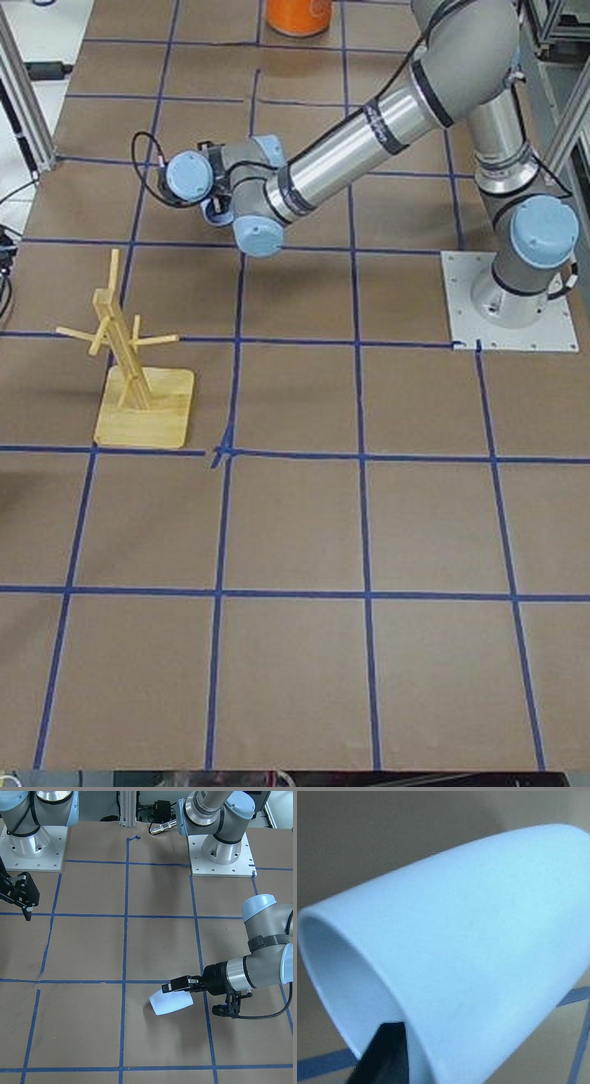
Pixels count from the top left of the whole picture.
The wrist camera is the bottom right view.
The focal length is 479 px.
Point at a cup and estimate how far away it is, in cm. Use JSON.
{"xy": [486, 976], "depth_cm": 14.3}
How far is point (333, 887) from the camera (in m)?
0.161
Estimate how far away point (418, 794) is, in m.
0.173
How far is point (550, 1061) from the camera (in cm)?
29.9
